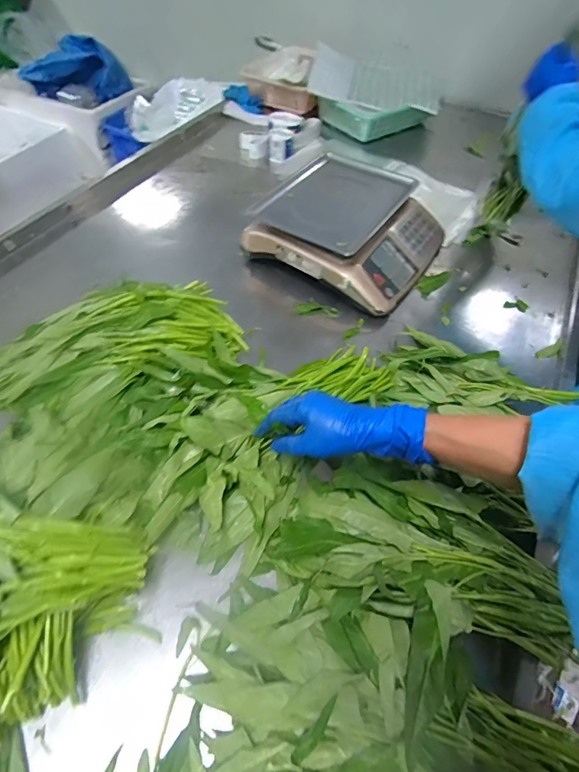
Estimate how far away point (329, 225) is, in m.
0.906
